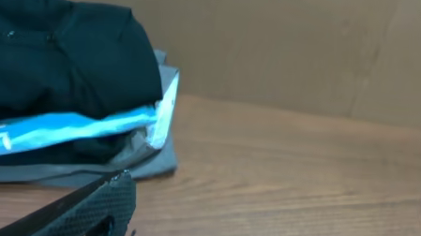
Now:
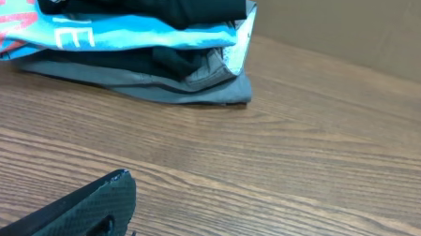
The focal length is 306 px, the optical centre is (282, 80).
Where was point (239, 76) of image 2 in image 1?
[164, 147]
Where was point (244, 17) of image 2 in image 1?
[161, 97]
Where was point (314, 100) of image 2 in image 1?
[239, 154]
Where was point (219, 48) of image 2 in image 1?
[141, 128]
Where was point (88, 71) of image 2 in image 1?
[5, 171]
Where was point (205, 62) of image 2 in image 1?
[129, 141]
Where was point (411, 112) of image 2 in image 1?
[327, 149]
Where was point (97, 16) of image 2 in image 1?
[12, 119]
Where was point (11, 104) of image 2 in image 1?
out of view
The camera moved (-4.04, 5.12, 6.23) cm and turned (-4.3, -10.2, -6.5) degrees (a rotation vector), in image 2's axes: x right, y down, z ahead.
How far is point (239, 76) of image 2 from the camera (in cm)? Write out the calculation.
Match in image 1: (164, 147)
Lens distortion: small
Corrected for the turn = (164, 147) rotated by (4.3, 10.2, 6.5) degrees = (219, 111)
Parallax in y = 111 − 76 = 35 px
Pixels from centre = 111 − 80 = 31 px
Depth = (focal length × move down − pixels from centre × move ahead) / parallax = (306 × 5.12 − 31 × 6.23) / 35 = (1566.72 − 193.13) / 35 = 1373.59 / 35 = 39.2 cm
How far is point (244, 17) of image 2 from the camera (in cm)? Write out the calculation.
Match in image 1: (161, 97)
Lens distortion: small
Corrected for the turn = (161, 97) rotated by (4.3, 10.2, 6.5) degrees = (221, 64)
Parallax in y = 64 − 17 = 47 px
Pixels from centre = 64 − 80 = -16 px
Depth = (focal length × move down − pixels from centre × move ahead) / parallax = (306 × 5.12 − (-16) × 6.23) / 47 = (1566.72 − (-99.68)) / 47 = 1666.4 / 47 = 35.5 cm
